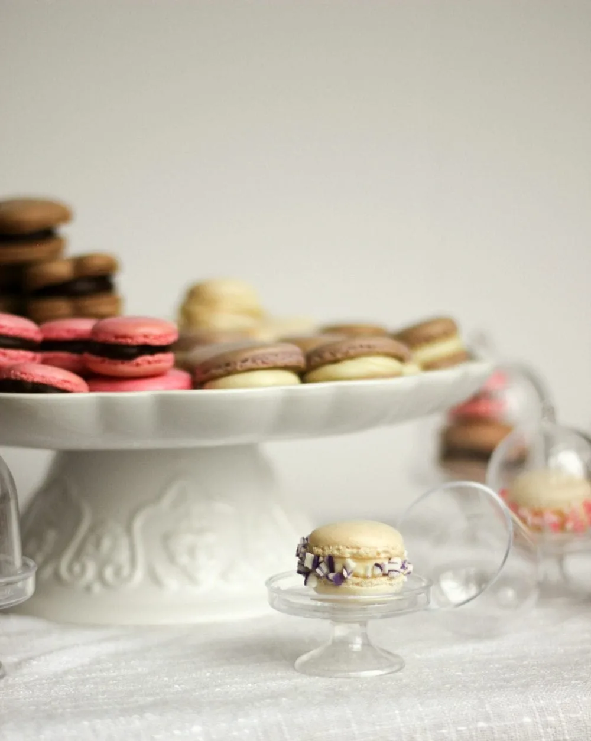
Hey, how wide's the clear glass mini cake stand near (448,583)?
5.1cm.
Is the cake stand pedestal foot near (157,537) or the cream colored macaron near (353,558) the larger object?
The cake stand pedestal foot.
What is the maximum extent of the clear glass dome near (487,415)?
7.3cm.
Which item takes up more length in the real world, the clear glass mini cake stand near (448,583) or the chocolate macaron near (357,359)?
The clear glass mini cake stand.
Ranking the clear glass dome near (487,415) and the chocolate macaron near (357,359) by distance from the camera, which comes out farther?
The clear glass dome.
